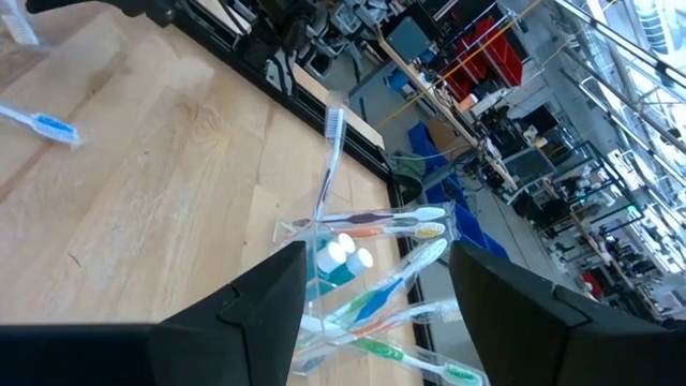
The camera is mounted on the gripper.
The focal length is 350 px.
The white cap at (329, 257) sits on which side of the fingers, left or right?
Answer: left
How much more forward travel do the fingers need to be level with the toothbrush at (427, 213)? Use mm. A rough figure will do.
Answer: approximately 240 millimetres
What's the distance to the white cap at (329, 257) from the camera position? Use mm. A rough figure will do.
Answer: approximately 331 millimetres
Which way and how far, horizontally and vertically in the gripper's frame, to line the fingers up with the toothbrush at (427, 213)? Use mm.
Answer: 76 millimetres to the right / 92 millimetres down
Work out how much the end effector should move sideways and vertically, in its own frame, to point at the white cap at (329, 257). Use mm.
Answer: 25 millimetres to the left / 117 millimetres down
